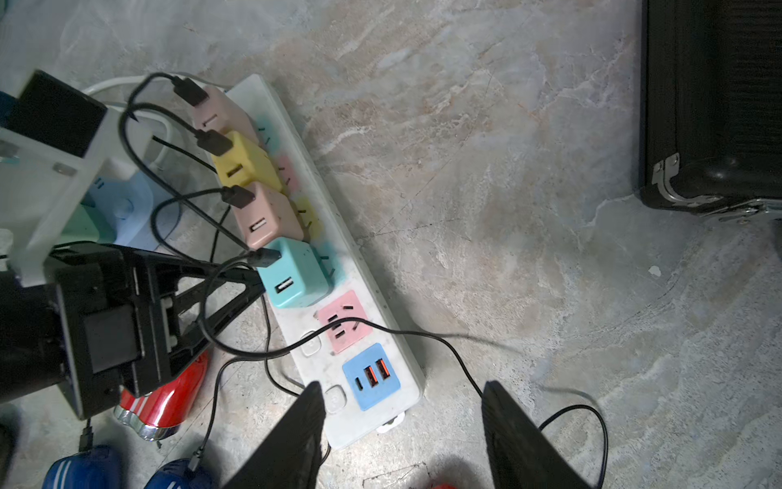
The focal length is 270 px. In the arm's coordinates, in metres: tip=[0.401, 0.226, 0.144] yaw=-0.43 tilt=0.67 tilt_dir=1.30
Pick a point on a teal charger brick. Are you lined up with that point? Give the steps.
Teal charger brick: pixel (294, 280)
Spot straight below the gripper: (419, 341)
Offset right in the image ≈ -0.075 m
Offset up in the image ≈ 0.041 m
Image right, in the arm's axes = (cos(yaw), sin(yaw)) = (cos(-0.43), sin(-0.43)) = (0.909, -0.417)
Image up, in the arm's axes = (-sin(yaw), cos(yaw)) = (0.417, 0.909)
Move = offset right × image right + offset up × image up = -0.075 × (0.909, -0.417) + 0.041 × (0.417, 0.909) = (-0.051, 0.069) m
New position = tip + move = (0.401, 0.226) + (-0.051, 0.069) = (0.350, 0.295) m
Length of the move = √((-0.051)² + 0.069²) = 0.086 m
Lined up (within 0.02 m)? 0.086 ≥ 0.02, so no
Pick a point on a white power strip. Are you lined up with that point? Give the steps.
White power strip: pixel (351, 421)
Spot straight below the gripper: (419, 341)
Offset right in the image ≈ -0.049 m
Offset up in the image ≈ -0.050 m
Image right, in the arm's axes = (cos(yaw), sin(yaw)) = (cos(-0.43), sin(-0.43)) = (0.909, -0.417)
Image up, in the arm's axes = (-sin(yaw), cos(yaw)) = (0.417, 0.909)
Move = offset right × image right + offset up × image up = -0.049 × (0.909, -0.417) + (-0.050) × (0.417, 0.909) = (-0.065, -0.025) m
New position = tip + move = (0.401, 0.226) + (-0.065, -0.025) = (0.336, 0.201) m
Length of the move = √((-0.065)² + (-0.025)²) = 0.070 m
Lined up (within 0.02 m)? 0.070 ≥ 0.02, so no
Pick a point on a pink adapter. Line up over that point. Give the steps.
Pink adapter: pixel (267, 219)
Spot straight below the gripper: (419, 341)
Offset right in the image ≈ -0.097 m
Offset up in the image ≈ 0.079 m
Image right, in the arm's axes = (cos(yaw), sin(yaw)) = (cos(-0.43), sin(-0.43)) = (0.909, -0.417)
Image up, in the arm's axes = (-sin(yaw), cos(yaw)) = (0.417, 0.909)
Move = offset right × image right + offset up × image up = -0.097 × (0.909, -0.417) + 0.079 × (0.417, 0.909) = (-0.055, 0.112) m
New position = tip + move = (0.401, 0.226) + (-0.055, 0.112) = (0.346, 0.338) m
Length of the move = √((-0.055)² + 0.112²) = 0.125 m
Lined up before the move (within 0.02 m)? 0.125 ≥ 0.02, so no
